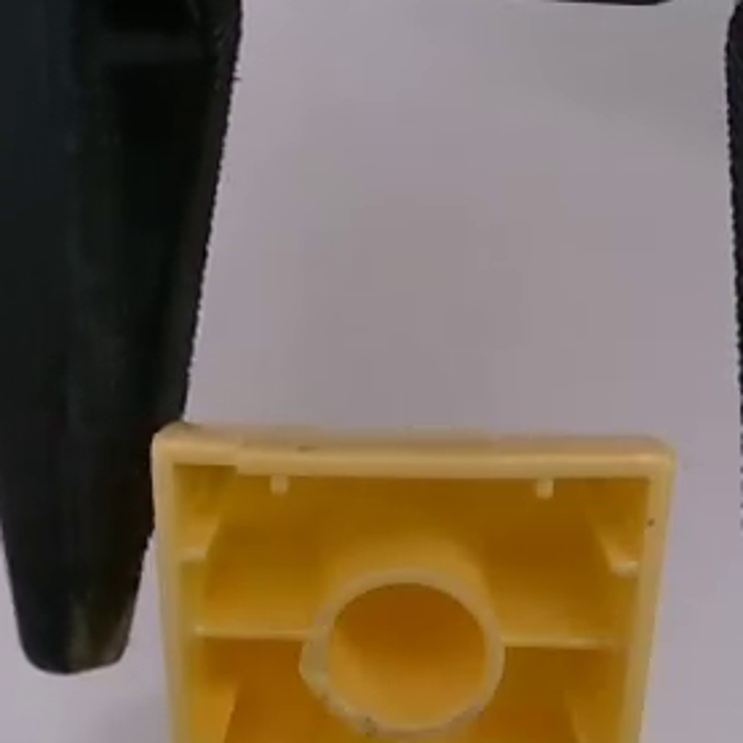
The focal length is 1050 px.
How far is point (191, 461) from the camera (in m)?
0.07
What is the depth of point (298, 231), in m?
0.34
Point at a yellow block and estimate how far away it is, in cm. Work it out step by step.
Pixel: (412, 618)
Edge pixels: (175, 725), (637, 741)
Apparent size = √((637 - 175)² + (741 - 725)²) = 462 px
Actual size ≈ 3.1 cm
Depth = focal length × actual size / apparent size = 1050 × 3.1 / 462 = 7.0 cm
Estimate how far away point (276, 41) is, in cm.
37.0
